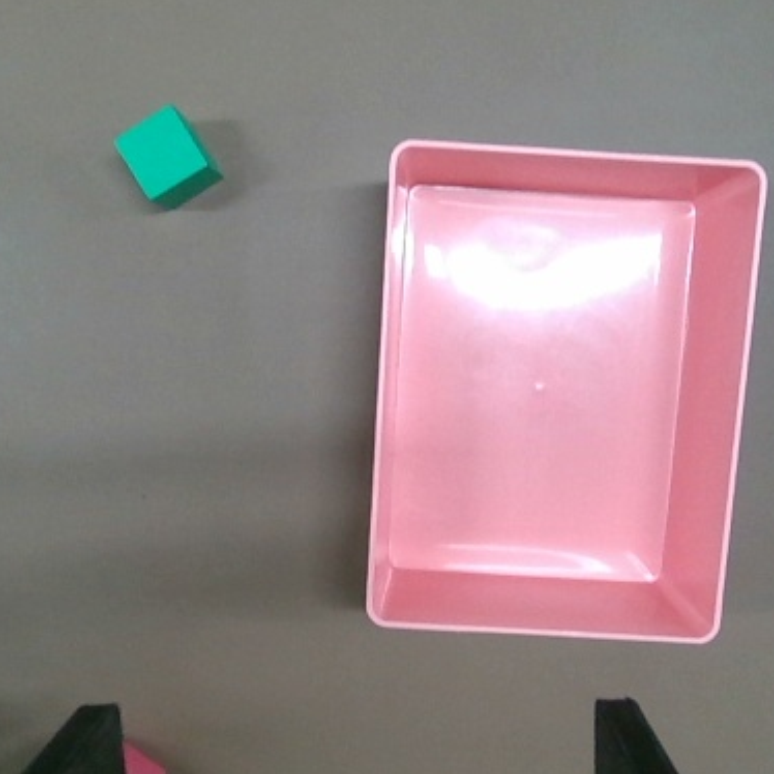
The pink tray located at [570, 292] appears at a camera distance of 61.5 centimeters.
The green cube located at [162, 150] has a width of 5.1 centimeters.
